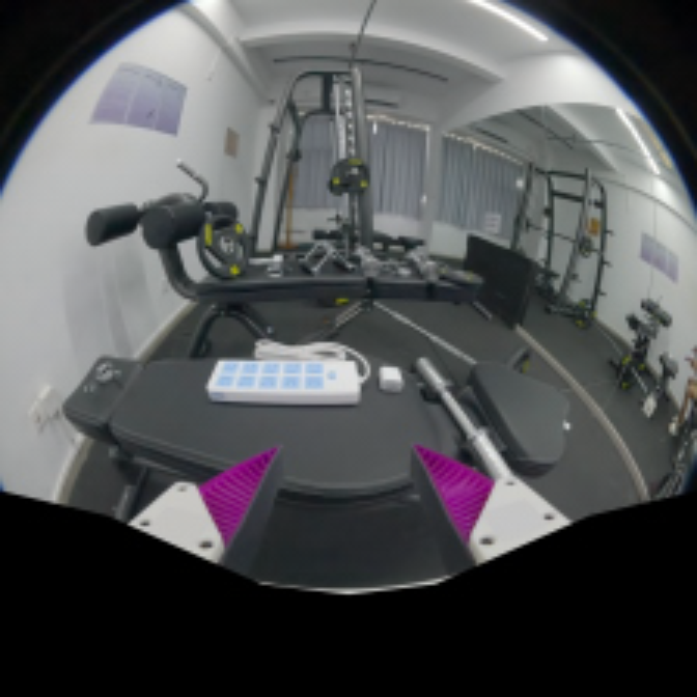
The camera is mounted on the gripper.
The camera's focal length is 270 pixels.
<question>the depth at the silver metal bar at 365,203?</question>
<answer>~206.0 cm</answer>
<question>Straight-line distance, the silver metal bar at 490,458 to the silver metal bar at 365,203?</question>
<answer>~216.1 cm</answer>
